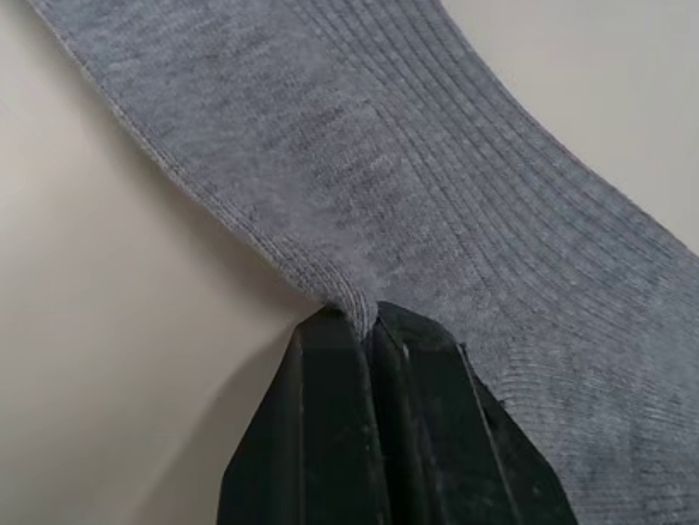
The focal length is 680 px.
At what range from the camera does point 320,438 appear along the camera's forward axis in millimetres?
63

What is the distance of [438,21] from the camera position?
0.12 m

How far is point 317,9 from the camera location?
0.367 ft

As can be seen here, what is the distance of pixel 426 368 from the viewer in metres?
0.07

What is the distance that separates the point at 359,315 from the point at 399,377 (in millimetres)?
17

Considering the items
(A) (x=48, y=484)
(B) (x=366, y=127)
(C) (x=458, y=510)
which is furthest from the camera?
(B) (x=366, y=127)

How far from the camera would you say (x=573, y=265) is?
112 millimetres

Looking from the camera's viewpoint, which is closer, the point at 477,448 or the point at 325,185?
the point at 477,448

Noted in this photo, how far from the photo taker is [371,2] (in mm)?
116

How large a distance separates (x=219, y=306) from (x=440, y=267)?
0.03m

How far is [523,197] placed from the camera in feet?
0.37

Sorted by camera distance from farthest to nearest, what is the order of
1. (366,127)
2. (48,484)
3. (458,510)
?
1. (366,127)
2. (48,484)
3. (458,510)

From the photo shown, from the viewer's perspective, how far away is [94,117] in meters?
0.09

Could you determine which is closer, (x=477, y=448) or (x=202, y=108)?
(x=477, y=448)

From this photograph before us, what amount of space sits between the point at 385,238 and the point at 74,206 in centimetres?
4.4

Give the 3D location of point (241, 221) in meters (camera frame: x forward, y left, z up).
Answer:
(0.092, 0.015, 0.006)

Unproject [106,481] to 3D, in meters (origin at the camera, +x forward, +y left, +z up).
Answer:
(0.083, 0.030, -0.027)

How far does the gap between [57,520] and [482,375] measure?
5.9cm

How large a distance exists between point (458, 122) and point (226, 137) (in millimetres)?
41

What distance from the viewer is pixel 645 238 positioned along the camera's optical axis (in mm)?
118

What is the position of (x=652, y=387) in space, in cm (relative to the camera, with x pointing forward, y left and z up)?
(10.5, -4.5, -1.9)

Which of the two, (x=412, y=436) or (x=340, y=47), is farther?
(x=340, y=47)
